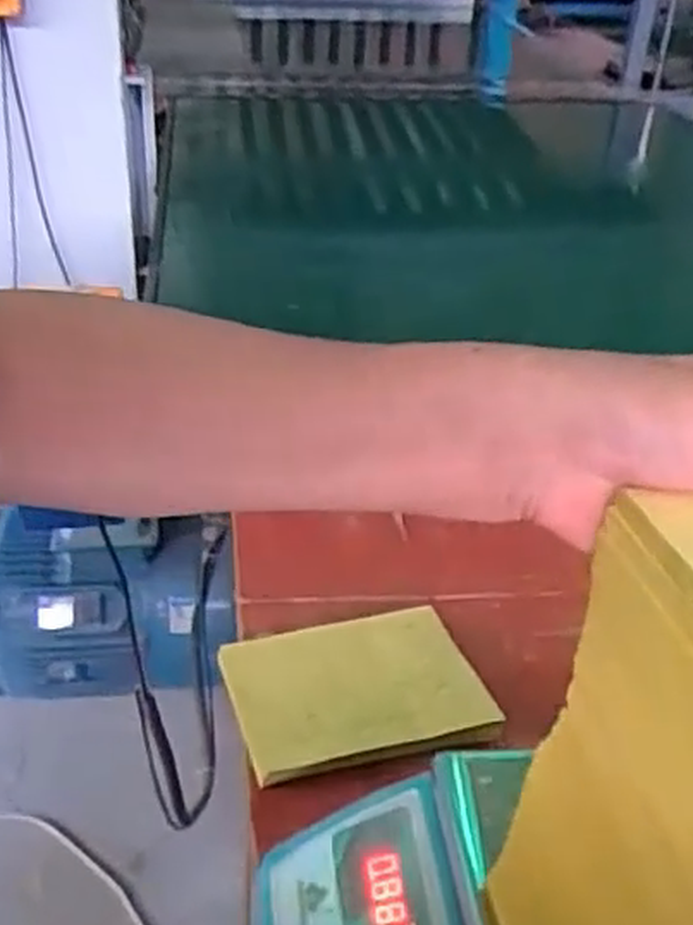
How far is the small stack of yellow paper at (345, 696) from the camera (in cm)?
64.9
